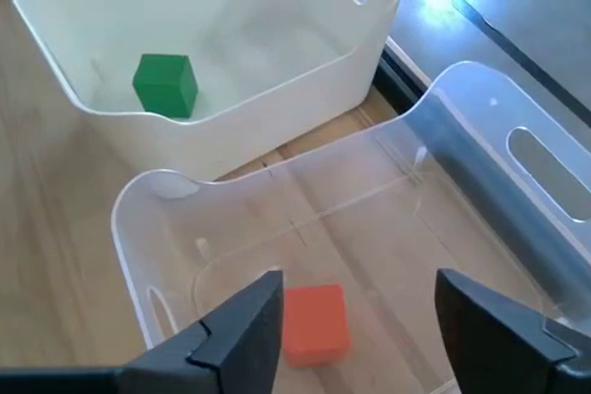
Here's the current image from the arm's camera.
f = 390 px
Would a coin placed midway between the green block seen at (x=164, y=77) and the small red block seen at (x=314, y=331) be on the left of the small red block seen at (x=314, y=331) in the photo?
=> Yes.
With fake shallow focus locked on the nearest part of the scene, which of the small red block seen at (x=314, y=331) or the green block seen at (x=164, y=77) would look crisper?
=> The small red block.
Pulled directly away from the camera, would the small red block seen at (x=314, y=331) lead the way ahead of the green block seen at (x=164, y=77)?
=> No.
Approaching the small red block seen at (x=314, y=331) to sweep it over to the green block seen at (x=164, y=77): come at it from the left or right, in camera terms?
=> Right.
